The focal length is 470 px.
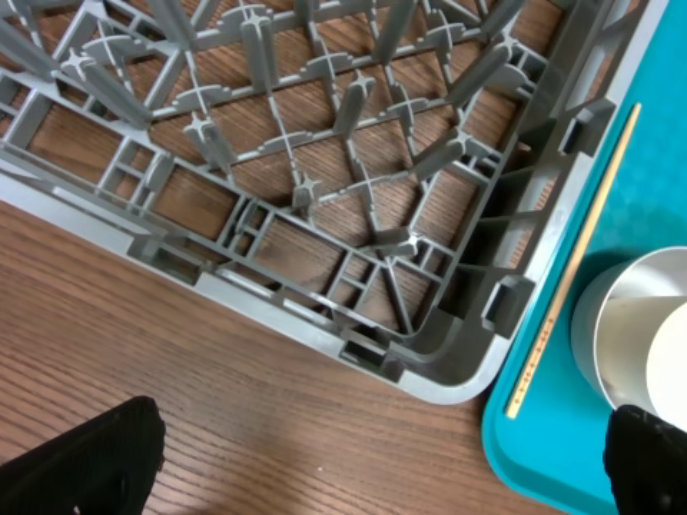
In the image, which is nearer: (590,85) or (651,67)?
(590,85)

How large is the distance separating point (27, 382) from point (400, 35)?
0.291 metres

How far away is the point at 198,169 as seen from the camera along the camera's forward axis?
0.911 feet

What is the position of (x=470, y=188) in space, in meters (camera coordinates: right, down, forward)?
(0.085, -0.046, 0.303)

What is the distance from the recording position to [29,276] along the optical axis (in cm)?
28.5

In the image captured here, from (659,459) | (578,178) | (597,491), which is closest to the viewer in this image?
(659,459)

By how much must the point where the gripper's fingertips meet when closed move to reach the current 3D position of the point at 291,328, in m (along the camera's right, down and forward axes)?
(-0.029, -0.005, 0.101)

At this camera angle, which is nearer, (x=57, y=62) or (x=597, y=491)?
(x=57, y=62)

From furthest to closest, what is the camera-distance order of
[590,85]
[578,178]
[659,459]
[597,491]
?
[597,491] > [590,85] > [578,178] > [659,459]

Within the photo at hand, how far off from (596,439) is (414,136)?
24.9 centimetres

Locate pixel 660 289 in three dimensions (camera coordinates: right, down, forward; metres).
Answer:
(0.221, 0.022, 0.304)

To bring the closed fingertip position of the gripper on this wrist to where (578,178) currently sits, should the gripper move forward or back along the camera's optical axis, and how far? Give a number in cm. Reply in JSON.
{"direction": "forward", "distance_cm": 11.3}

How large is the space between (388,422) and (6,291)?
0.241 metres

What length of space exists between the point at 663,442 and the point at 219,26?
0.287 m

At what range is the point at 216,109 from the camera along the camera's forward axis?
291 millimetres

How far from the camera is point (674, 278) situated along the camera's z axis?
0.972 ft

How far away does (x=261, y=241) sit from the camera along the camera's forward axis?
284 mm

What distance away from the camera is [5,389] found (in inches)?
11.19

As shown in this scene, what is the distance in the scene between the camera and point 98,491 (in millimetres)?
80

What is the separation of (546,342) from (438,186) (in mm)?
130

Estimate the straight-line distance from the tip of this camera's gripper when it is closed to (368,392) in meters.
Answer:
0.214

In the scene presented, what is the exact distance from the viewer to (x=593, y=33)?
0.831 feet

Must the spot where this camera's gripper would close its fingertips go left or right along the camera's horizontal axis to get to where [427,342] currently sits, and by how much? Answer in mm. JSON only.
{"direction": "right", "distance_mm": 42}

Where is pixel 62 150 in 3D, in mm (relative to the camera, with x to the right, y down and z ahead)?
(-160, -61, 281)

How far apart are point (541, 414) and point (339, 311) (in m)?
0.162

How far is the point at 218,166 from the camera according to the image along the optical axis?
280mm
